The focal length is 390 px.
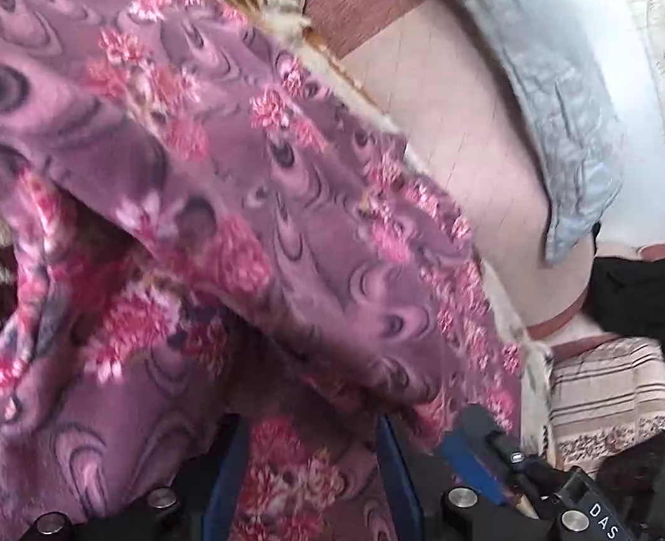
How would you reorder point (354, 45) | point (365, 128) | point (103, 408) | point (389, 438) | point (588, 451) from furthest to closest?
point (588, 451)
point (354, 45)
point (365, 128)
point (389, 438)
point (103, 408)

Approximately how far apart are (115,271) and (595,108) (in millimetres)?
476

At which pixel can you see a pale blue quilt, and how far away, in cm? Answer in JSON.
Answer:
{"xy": [551, 68], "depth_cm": 30.5}

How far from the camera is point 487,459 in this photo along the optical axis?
0.447ft

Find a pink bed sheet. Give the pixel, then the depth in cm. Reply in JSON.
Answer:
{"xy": [457, 119], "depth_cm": 41.0}

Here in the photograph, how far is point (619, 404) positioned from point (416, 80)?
714 millimetres

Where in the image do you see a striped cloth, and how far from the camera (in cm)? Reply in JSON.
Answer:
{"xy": [609, 389], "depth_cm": 63.5}

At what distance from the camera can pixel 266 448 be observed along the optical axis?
0.383 ft

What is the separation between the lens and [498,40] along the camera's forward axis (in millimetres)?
303

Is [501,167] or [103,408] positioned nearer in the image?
[103,408]

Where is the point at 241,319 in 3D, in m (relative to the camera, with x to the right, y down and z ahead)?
(-0.028, 0.015, 0.117)

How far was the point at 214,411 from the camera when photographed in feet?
0.333

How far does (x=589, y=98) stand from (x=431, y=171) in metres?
0.221

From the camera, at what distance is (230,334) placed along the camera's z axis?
11.2 cm

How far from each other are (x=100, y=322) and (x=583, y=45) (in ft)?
1.520

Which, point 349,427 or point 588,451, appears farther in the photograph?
point 588,451

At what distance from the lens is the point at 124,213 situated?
79 millimetres

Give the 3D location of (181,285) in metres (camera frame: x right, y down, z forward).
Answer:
(-0.041, 0.003, 0.100)

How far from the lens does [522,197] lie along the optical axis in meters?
0.476

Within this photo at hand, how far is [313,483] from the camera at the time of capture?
12.7 cm

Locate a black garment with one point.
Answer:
(653,307)
